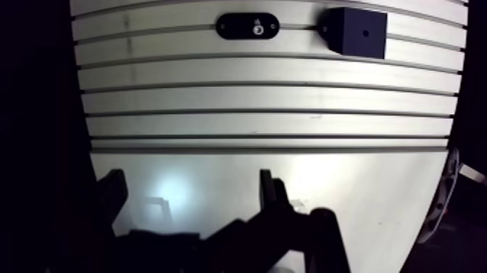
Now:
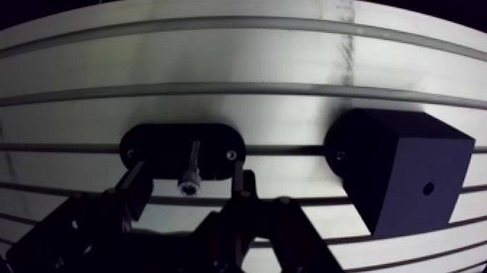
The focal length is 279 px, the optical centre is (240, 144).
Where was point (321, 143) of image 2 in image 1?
[315, 24]
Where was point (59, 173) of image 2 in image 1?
[170, 45]
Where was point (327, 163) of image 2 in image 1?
[319, 34]
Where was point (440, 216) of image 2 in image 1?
[378, 51]
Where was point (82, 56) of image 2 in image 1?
out of view
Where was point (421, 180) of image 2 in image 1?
[360, 29]
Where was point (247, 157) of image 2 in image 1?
[280, 30]
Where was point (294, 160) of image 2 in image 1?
[302, 32]
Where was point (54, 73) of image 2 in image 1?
out of view
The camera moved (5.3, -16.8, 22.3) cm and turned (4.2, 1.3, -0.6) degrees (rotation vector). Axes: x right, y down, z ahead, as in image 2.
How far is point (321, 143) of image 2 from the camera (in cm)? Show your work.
In image 1: (315, 24)
Lens distortion: too large to triangulate
Depth by eye ≈ 22.2 cm
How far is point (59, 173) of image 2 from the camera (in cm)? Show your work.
In image 1: (170, 45)
Lens distortion: too large to triangulate
Depth by eye ≈ 23.5 cm
